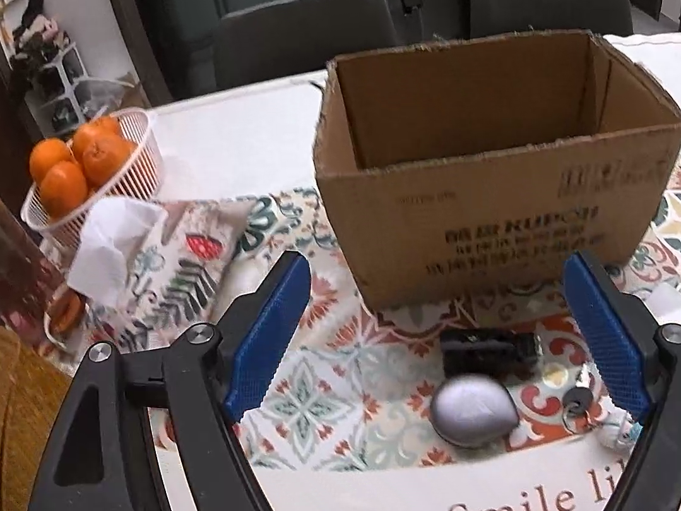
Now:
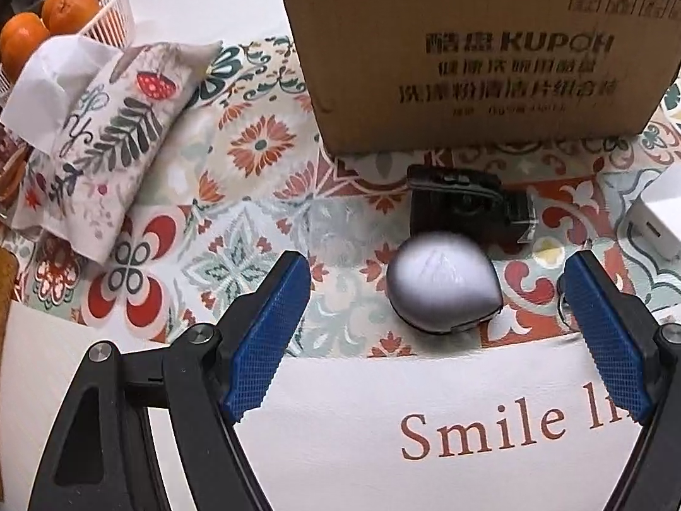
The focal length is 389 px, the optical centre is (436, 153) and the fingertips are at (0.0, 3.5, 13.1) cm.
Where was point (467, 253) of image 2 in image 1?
[489, 387]
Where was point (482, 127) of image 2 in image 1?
[495, 278]
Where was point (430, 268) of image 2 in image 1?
[462, 400]
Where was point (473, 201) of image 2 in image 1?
[491, 352]
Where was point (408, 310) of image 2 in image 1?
[447, 432]
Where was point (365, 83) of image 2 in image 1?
[398, 265]
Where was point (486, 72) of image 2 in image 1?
[494, 247]
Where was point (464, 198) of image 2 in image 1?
[484, 351]
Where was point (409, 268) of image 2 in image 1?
[446, 401]
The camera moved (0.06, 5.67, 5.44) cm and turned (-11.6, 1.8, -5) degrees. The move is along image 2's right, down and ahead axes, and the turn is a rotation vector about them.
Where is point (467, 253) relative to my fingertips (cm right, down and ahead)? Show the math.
Same point in image 1: (489, 387)
Lens distortion: too large to triangulate
Estimated depth ≈ 18.4 cm
Right of the camera = (x − centre x) × depth ÷ focal length = (467 − 436) × 18.4 ÷ 389 = 1.5 cm
Down from the camera = (y − centre y) × depth ÷ focal length = (253 − 153) × 18.4 ÷ 389 = 4.7 cm
Offset = (right, down, depth) − fingertips = (1.5, 4.7, 18.4) − (0.0, 3.5, 13.1) = (1.5, 1.2, 5.3) cm
Would closing now pinch that exact spot? no
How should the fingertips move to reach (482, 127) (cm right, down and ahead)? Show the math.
Same point in image 1: (495, 278)
Lens distortion: too large to triangulate
Estimated depth ≈ 23.9 cm
Right of the camera = (x − centre x) × depth ÷ focal length = (482 − 436) × 23.9 ÷ 389 = 2.8 cm
Down from the camera = (y − centre y) × depth ÷ focal length = (127 − 153) × 23.9 ÷ 389 = -1.6 cm
Offset = (right, down, depth) − fingertips = (2.8, -1.6, 23.9) − (0.0, 3.5, 13.1) = (2.8, -5.1, 10.8) cm
Would closing now pinch that exact spot? no
